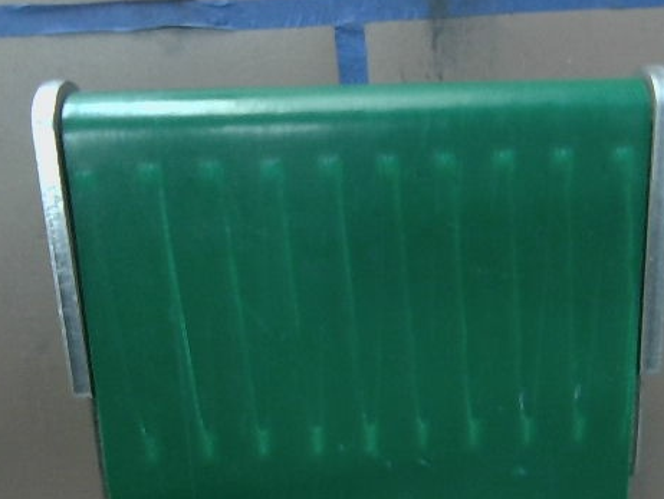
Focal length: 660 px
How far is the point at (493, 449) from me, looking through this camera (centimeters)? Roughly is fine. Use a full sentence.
The estimated depth of the point at (493, 449) from the camera is 18cm.
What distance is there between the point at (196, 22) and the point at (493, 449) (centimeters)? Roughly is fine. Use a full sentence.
The actual distance between the point at (196, 22) and the point at (493, 449) is close to 17cm.
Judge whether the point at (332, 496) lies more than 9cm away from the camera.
Yes.
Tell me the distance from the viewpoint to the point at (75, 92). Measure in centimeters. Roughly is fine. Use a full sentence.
From the lens, the point at (75, 92) is about 18cm away.
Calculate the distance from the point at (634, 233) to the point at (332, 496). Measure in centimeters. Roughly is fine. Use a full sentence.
Measured in 3D, the distance from the point at (634, 233) to the point at (332, 496) is 11cm.
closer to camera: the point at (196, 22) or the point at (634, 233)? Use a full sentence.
The nearer to the camera, of the point at (196, 22) and the point at (634, 233), is the point at (634, 233).
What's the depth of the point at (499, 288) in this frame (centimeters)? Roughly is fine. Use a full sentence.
The depth of the point at (499, 288) is 17cm.
